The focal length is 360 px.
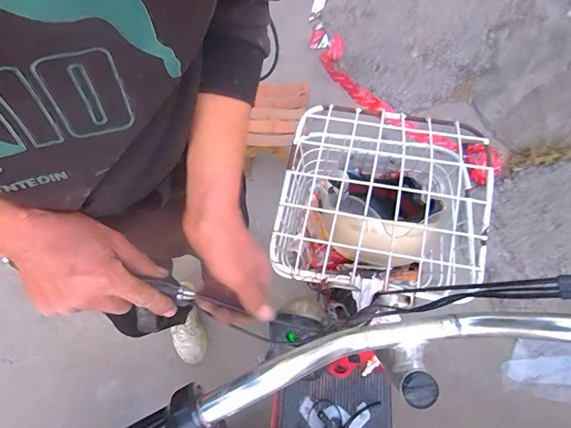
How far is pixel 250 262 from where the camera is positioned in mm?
351

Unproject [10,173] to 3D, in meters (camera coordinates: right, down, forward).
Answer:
(-0.195, -0.029, 0.255)

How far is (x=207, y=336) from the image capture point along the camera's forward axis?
1.236 metres

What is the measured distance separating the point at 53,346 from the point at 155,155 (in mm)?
1200

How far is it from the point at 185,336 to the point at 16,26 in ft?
3.700

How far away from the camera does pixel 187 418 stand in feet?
0.870

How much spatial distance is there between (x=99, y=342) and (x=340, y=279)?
1002mm

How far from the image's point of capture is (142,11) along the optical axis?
0.689ft

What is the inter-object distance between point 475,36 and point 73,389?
2.030 meters

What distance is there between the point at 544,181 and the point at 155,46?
1601 mm

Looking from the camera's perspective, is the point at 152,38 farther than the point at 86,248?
No

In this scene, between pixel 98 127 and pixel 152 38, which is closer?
pixel 152 38

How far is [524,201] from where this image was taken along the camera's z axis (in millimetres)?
1405

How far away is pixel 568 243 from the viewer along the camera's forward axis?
1.305m

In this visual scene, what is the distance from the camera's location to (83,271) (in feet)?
1.009

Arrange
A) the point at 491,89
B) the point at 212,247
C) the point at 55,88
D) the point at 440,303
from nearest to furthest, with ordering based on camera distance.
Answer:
the point at 55,88
the point at 212,247
the point at 440,303
the point at 491,89

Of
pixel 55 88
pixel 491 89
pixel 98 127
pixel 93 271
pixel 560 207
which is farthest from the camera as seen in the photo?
pixel 491 89

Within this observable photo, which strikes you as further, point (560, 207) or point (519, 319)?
point (560, 207)

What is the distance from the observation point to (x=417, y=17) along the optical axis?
1.552 m

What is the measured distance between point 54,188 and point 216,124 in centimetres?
14.9

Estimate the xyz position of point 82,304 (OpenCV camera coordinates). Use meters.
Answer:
(-0.175, 0.078, 0.312)

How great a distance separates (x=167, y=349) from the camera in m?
1.221

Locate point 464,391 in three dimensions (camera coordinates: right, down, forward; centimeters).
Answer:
(60.6, 60.0, 123.1)
